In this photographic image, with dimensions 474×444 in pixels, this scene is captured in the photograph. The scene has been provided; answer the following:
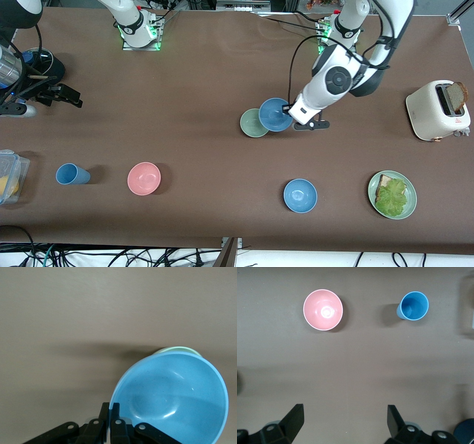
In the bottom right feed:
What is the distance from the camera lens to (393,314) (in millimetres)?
528

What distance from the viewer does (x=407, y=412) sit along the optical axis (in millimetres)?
585

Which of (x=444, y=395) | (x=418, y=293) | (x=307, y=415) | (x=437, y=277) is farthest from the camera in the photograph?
(x=307, y=415)

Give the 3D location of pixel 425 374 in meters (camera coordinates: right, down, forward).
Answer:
(0.268, 0.074, 0.558)

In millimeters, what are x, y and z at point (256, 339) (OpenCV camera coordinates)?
(-396, -65, 565)

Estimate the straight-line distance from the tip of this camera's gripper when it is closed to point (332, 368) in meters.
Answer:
0.415

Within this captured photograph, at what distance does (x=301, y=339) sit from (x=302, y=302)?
0.447ft

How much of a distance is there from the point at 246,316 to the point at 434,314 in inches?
28.14

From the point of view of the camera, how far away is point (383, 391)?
575mm

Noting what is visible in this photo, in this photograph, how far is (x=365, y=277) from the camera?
0.512 m

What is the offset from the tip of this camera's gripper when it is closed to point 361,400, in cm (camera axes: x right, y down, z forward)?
(2.9, 12.0, 42.2)

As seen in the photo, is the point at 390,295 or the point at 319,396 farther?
the point at 319,396

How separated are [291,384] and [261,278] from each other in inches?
16.55

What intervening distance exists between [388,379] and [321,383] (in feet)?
0.875

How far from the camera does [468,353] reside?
53.8 centimetres

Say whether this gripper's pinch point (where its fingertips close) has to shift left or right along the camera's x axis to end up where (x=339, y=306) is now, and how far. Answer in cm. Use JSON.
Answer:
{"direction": "left", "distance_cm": 4.8}

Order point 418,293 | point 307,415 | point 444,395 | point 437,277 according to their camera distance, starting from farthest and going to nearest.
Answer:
point 307,415 > point 444,395 > point 437,277 > point 418,293

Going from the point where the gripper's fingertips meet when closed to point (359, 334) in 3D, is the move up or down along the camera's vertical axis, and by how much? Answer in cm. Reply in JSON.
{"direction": "up", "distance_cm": 14.3}

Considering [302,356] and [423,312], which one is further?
[302,356]

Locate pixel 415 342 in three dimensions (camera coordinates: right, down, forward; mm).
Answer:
(225, -52, 540)

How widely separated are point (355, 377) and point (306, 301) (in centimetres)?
32.8

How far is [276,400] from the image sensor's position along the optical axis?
60.2 centimetres

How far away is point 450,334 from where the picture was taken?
53.0 centimetres

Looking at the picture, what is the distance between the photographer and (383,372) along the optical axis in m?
0.563

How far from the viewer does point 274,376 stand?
1.920 feet

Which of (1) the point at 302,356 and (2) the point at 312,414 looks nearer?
(1) the point at 302,356

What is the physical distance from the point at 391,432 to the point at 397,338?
17.68 inches
